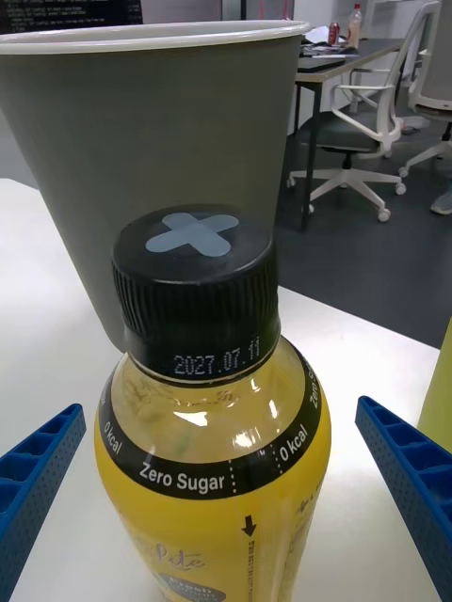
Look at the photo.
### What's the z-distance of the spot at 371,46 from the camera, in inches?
86.5

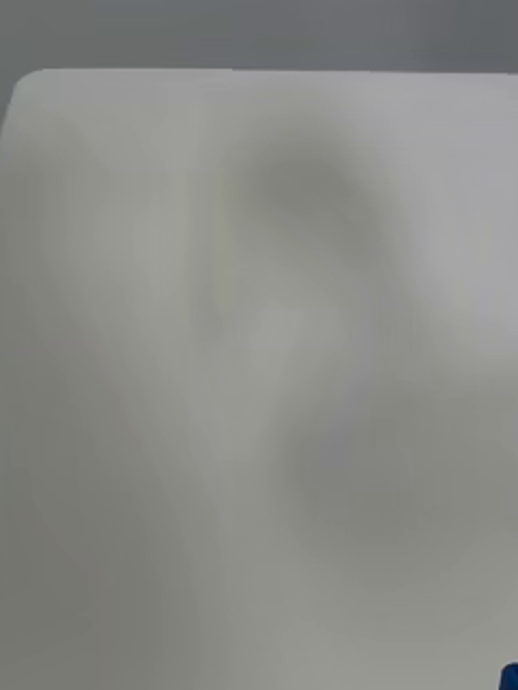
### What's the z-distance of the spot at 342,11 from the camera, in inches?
70.3

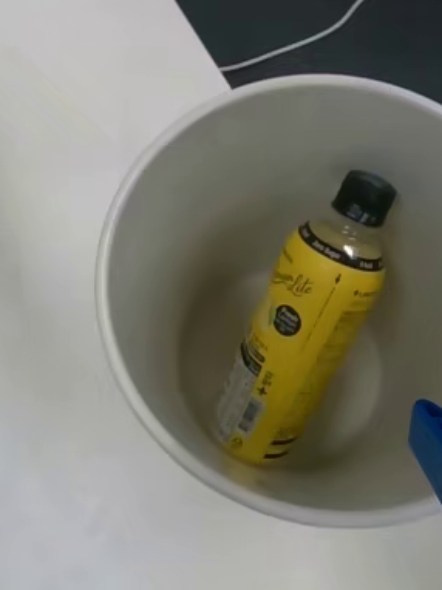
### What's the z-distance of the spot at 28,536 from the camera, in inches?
17.9

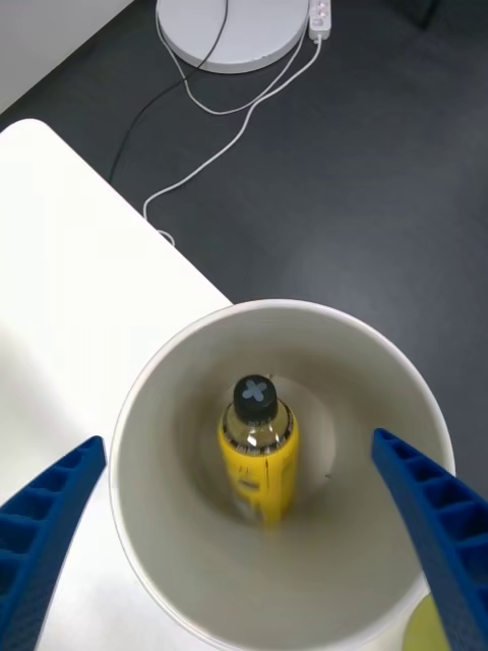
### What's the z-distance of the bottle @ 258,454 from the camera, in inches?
11.9

